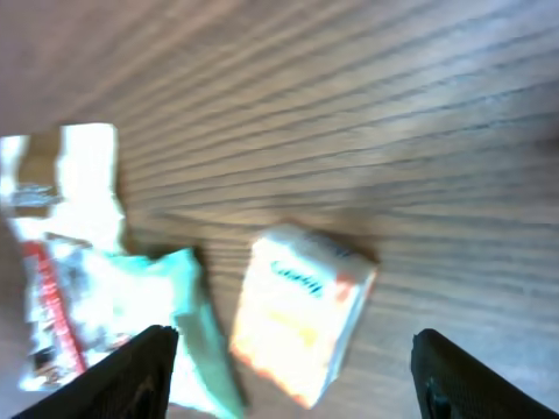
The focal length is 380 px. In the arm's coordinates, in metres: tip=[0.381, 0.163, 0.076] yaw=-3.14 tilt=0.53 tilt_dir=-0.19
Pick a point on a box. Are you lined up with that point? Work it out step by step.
Box: pixel (302, 314)
Spot straight below the gripper: (391, 237)
Offset right in the picture ≈ -0.027 m
Offset up in the picture ≈ -0.031 m
Picture right, in the arm's axes = (cos(yaw), sin(yaw)) = (cos(-3.14), sin(-3.14)) = (-1.000, -0.002)
Picture up, in the arm's axes = (-sin(yaw), cos(yaw)) = (0.002, -1.000)
Move = offset right * picture right + offset up * picture up = -0.027 * (-1.000, -0.002) + (-0.031) * (0.002, -1.000) = (0.027, 0.031) m
New position = tip + move = (0.381, 0.163) + (0.027, 0.031) = (0.408, 0.194) m
Distance to move = sqrt(0.027^2 + 0.031^2) = 0.041 m
Lined up (within 0.02 m)? 0.041 >= 0.02, so no
